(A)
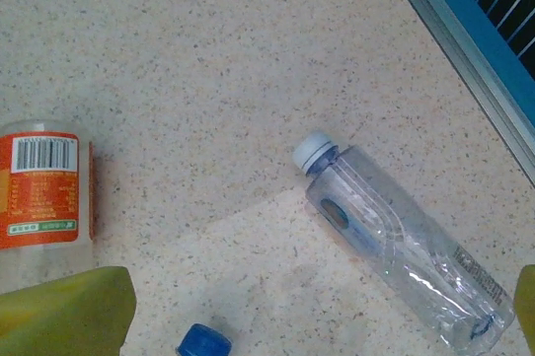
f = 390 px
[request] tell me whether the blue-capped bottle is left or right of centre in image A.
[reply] Right
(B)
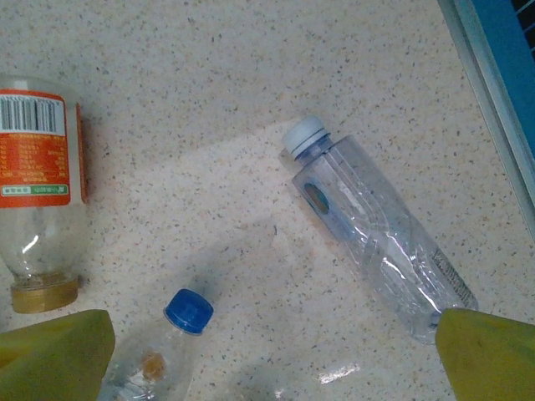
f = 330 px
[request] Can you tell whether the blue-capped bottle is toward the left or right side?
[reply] Left
